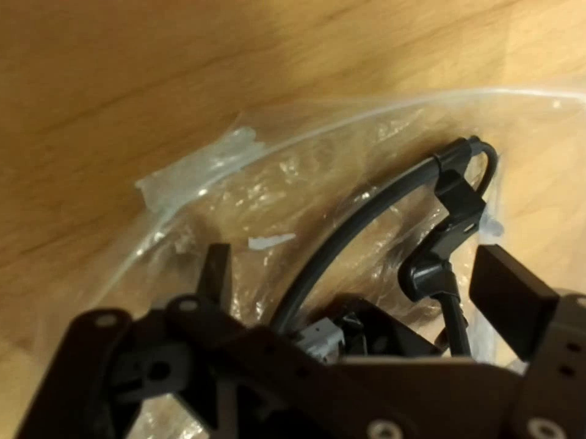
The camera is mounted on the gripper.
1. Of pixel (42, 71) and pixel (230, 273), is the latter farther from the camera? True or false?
true
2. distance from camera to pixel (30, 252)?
5.0 in from the camera.
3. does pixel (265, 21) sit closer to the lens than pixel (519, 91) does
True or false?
true
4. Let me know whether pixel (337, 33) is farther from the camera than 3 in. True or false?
true
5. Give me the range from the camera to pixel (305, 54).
It's 5.5 in away.
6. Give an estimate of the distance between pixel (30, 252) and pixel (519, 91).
I'd say 7.9 in.
